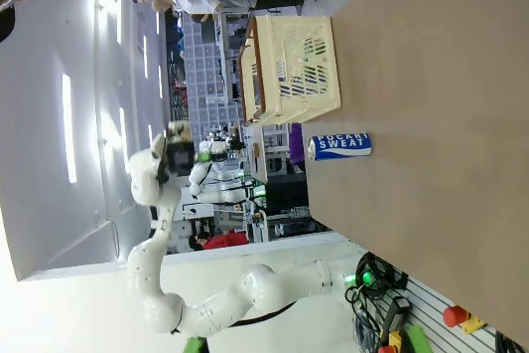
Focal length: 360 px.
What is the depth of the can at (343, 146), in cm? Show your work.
Actual span ≈ 13.9 cm
Edge pixels: (308, 149), (372, 144)
Apparent span = √((372 - 308)² + (149 - 144)²) = 64 px
Depth = focal length · actual span / apparent span = 360 · 13.9 / 64 = 78.2 cm
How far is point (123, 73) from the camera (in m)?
4.590
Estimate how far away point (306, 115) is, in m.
1.034
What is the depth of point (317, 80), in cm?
84.6
